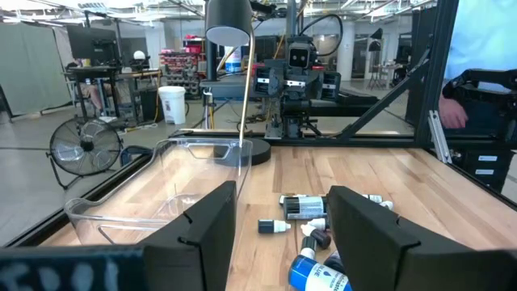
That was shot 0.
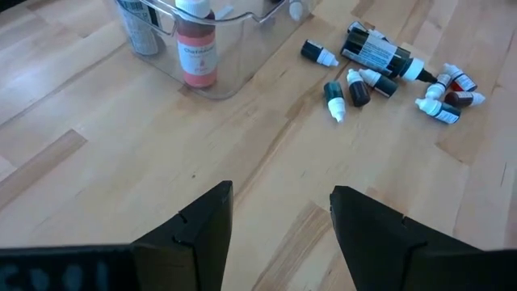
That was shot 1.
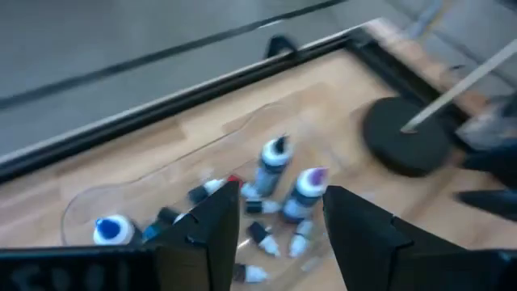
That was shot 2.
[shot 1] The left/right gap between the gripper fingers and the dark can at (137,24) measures 12.6cm to the left.
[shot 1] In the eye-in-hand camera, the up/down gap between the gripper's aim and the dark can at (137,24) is 8.1cm up.
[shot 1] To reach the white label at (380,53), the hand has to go right.
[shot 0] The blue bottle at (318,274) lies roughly 19.4cm from the fingertips.
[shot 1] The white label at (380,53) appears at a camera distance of 30.7cm.
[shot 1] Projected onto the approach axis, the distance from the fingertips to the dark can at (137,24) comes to 17.0cm.
